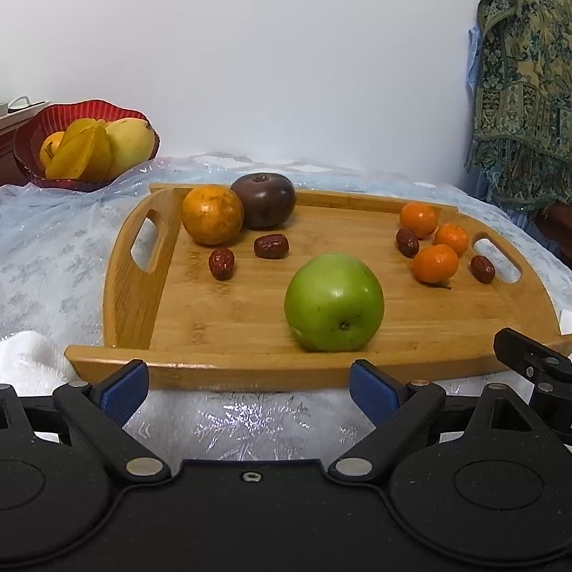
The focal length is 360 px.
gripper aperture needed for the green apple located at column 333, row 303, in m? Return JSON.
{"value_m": 0.057}
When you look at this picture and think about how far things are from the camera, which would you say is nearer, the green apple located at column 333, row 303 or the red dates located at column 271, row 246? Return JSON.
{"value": "green apple"}
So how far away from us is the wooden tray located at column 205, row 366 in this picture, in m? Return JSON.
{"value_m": 0.179}
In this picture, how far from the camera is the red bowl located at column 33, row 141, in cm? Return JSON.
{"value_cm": 42.2}
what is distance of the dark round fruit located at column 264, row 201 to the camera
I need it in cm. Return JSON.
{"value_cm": 32.0}
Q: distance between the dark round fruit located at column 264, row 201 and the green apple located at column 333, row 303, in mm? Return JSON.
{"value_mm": 163}
